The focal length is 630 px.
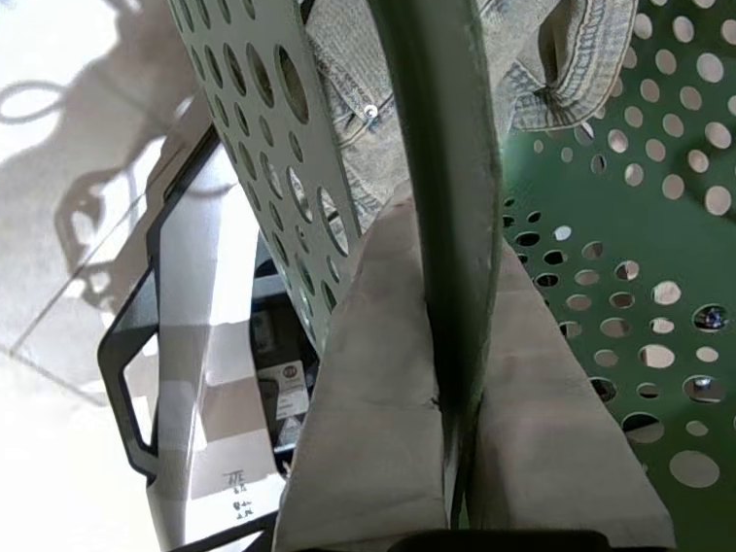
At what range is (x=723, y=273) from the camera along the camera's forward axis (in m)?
0.274

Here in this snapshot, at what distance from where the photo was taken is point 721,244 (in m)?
0.276

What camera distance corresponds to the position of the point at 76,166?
1.851ft

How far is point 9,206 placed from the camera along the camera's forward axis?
1.757 ft
